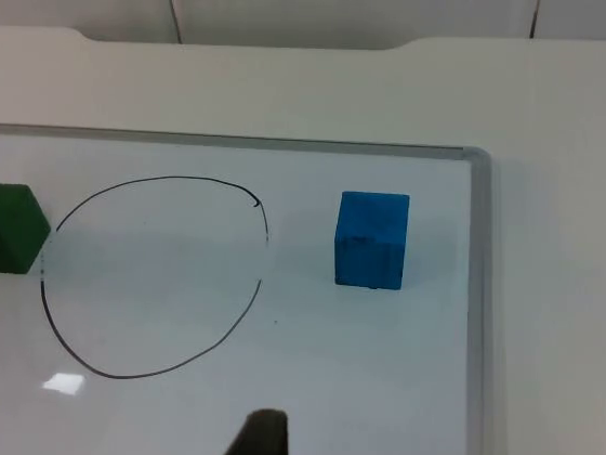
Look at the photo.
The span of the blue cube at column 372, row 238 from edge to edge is 1.9 in.
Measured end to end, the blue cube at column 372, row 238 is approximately 2.7 in.
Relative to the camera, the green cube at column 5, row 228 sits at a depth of 19.2 in.
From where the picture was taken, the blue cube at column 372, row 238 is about 17.4 in away.
